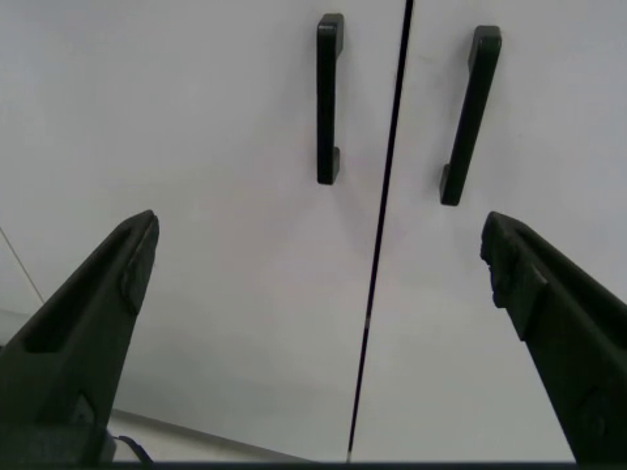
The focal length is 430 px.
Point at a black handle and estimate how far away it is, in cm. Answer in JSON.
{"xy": [485, 50], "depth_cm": 20.6}
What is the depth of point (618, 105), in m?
0.228
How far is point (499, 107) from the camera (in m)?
0.244
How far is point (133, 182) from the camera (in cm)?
35.7
